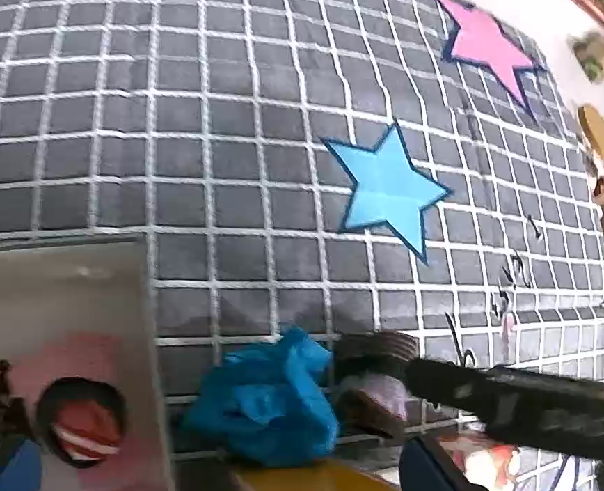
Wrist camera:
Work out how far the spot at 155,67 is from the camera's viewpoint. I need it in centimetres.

32.1 centimetres

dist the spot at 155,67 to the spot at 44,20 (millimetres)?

122 millimetres

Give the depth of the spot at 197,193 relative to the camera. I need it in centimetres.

30.5 centimetres

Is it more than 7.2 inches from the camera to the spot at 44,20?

yes

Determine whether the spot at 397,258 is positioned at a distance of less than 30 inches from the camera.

yes

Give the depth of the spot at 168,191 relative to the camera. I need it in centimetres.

29.7 centimetres

